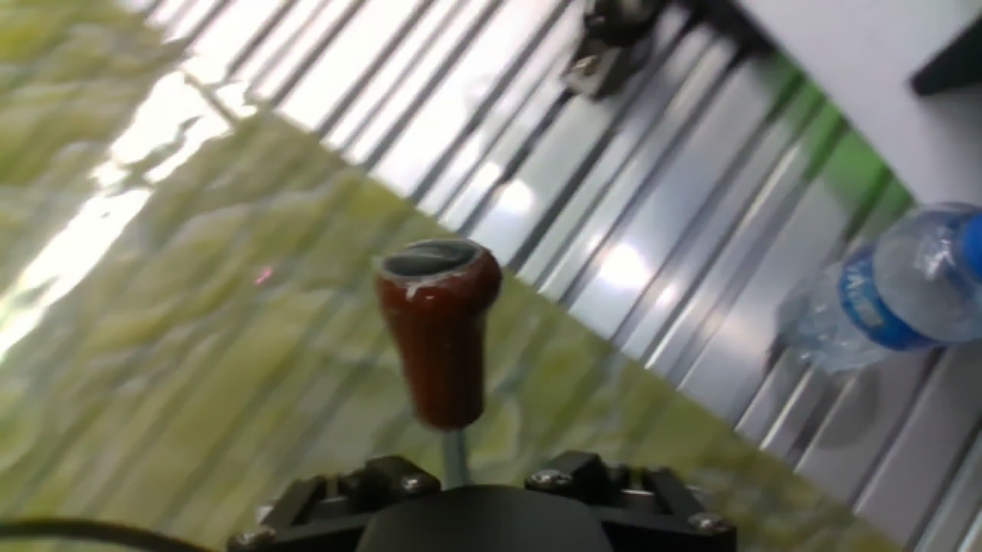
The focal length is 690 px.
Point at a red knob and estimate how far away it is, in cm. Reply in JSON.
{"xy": [438, 282], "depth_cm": 22.6}
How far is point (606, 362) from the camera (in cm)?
42.7
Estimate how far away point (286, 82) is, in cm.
47.9
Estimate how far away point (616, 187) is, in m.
0.455
